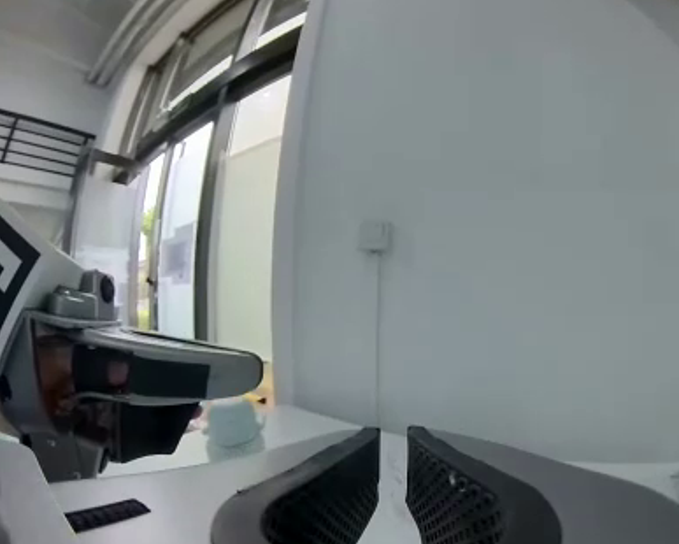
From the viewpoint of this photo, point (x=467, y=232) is 59.4 cm away.
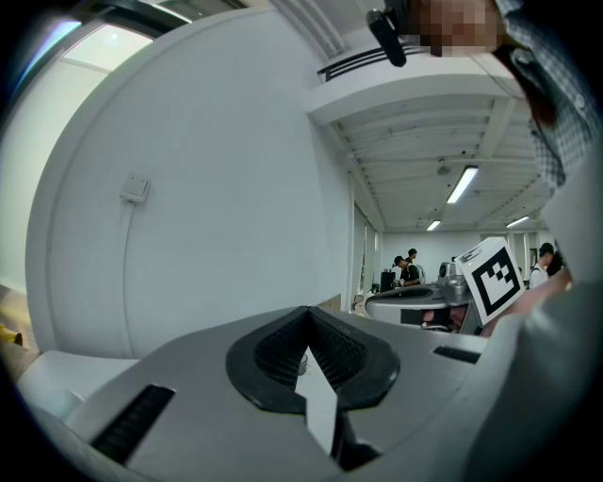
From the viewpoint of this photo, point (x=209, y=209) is 48.1 cm away.
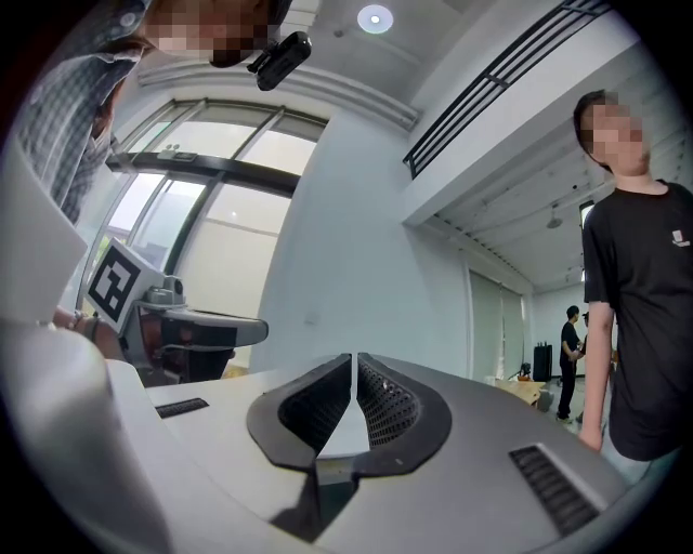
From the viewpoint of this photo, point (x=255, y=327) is 15.2 cm away.
